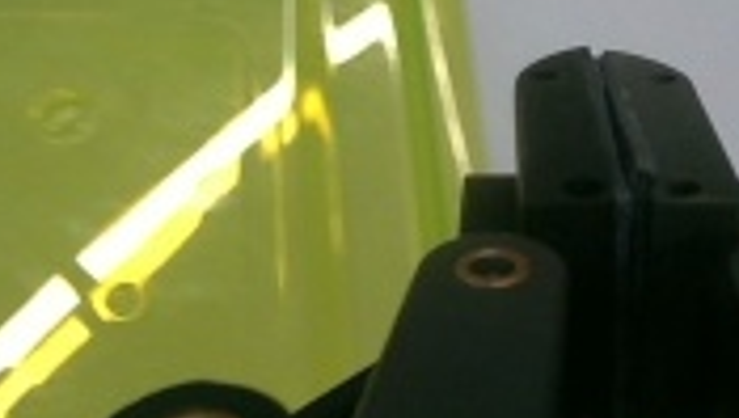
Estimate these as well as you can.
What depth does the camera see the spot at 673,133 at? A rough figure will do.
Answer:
around 93mm
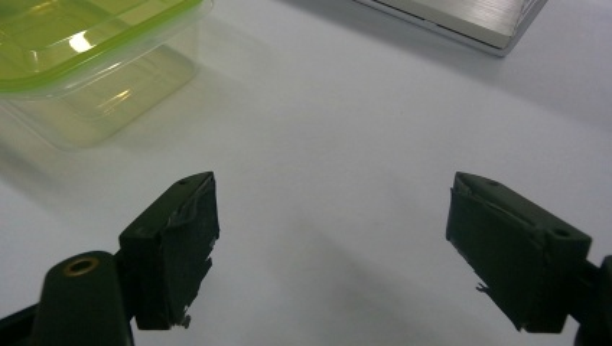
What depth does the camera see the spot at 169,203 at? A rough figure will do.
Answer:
around 74mm
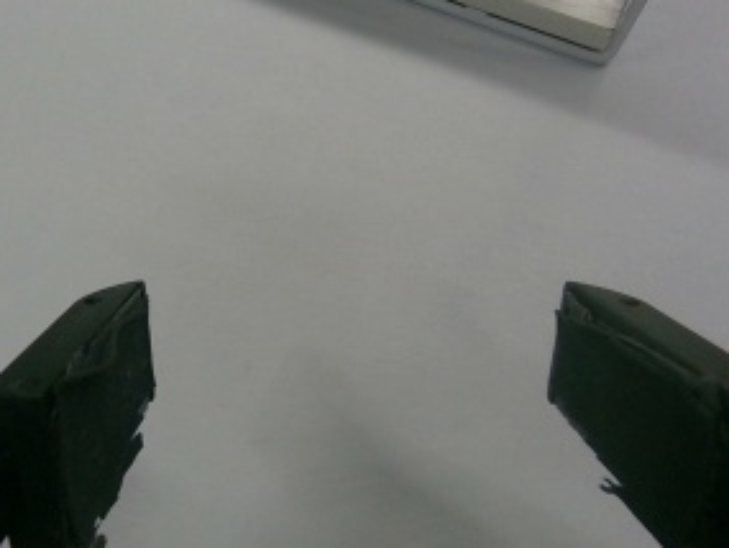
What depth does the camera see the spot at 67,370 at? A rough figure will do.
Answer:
around 66mm
